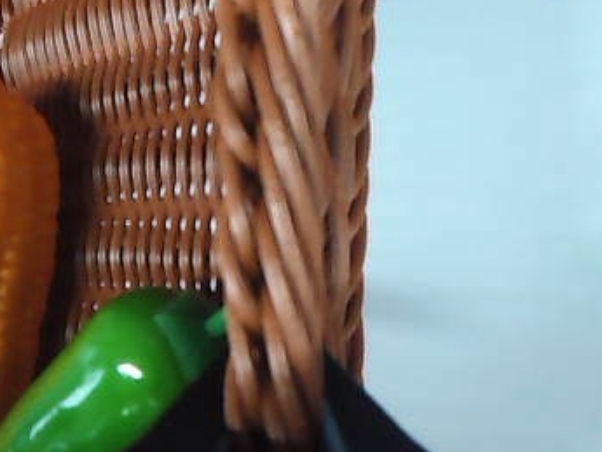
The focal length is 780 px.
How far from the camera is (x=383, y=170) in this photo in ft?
1.122

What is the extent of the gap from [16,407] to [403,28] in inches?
10.10

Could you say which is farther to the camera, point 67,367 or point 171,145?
point 171,145

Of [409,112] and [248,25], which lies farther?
[409,112]

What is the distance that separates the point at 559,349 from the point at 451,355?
0.039m

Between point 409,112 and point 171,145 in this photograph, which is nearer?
point 171,145

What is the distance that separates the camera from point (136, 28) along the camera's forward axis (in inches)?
8.07

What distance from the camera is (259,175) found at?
0.346 ft

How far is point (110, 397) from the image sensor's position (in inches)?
5.80

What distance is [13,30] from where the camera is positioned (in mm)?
238

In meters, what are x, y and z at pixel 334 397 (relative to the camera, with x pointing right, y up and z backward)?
(0.005, -0.024, -0.109)

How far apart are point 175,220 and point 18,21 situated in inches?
3.67

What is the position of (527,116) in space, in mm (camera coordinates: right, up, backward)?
(91, 44, -318)

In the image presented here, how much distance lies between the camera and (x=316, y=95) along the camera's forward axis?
105 mm

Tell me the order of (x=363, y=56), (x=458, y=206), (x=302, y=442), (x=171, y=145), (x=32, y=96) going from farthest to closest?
(x=458, y=206)
(x=32, y=96)
(x=171, y=145)
(x=363, y=56)
(x=302, y=442)

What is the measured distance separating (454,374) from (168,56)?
16.8cm

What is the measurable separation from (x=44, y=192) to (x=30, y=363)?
45 mm

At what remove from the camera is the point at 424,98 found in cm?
34.2

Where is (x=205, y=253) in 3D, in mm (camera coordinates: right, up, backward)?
(-23, -7, -189)

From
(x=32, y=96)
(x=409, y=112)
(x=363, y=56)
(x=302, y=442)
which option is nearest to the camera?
(x=302, y=442)

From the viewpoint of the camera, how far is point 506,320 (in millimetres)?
296

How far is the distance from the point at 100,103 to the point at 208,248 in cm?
5.6

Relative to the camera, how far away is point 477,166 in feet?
1.054
